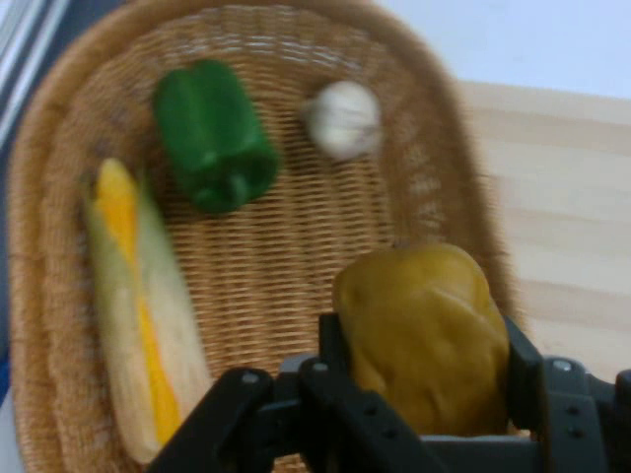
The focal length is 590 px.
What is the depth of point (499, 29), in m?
0.439
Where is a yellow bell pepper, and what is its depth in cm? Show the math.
Location: (423, 329)
Edge pixels: (351, 355), (506, 332)
Apparent size = √((506 − 351)² + (355 − 332)²) = 157 px
Physical size ≈ 4.0 cm
Distance = focal length × physical size ÷ apparent size = 590 × 4.0 ÷ 157 = 15.0 cm
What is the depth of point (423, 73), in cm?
36.1
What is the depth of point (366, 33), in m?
0.376
